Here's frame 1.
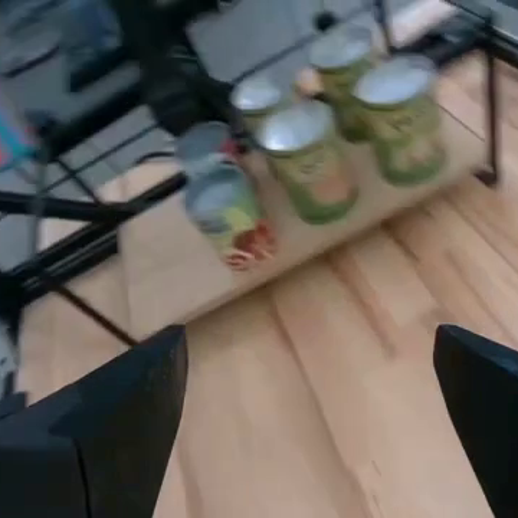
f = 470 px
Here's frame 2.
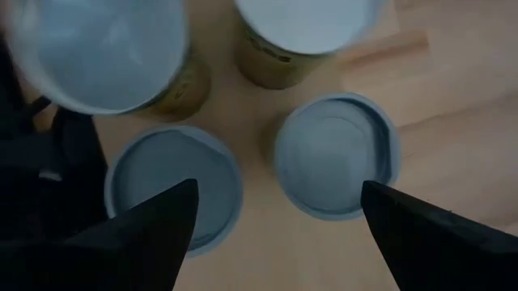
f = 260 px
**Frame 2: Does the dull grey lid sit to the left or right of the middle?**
right

